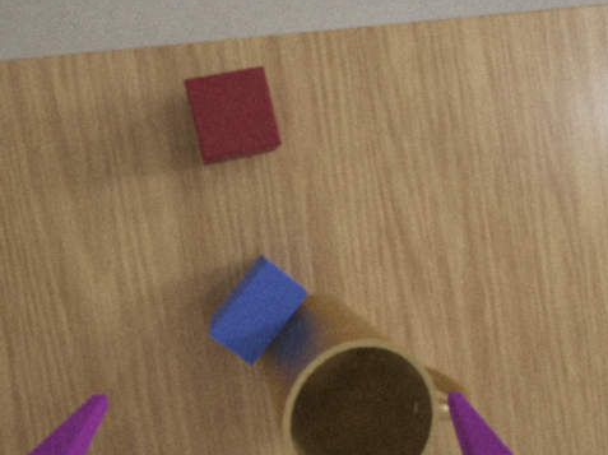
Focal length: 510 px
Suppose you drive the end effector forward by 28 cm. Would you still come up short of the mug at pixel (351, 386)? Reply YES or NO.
NO
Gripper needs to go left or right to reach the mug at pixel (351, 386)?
right
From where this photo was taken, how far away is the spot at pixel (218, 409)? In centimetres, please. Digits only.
30.8
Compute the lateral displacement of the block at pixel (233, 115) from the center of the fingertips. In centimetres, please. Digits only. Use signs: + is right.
-3.4
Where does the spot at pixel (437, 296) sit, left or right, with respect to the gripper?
right
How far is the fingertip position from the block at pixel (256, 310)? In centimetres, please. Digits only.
15.1
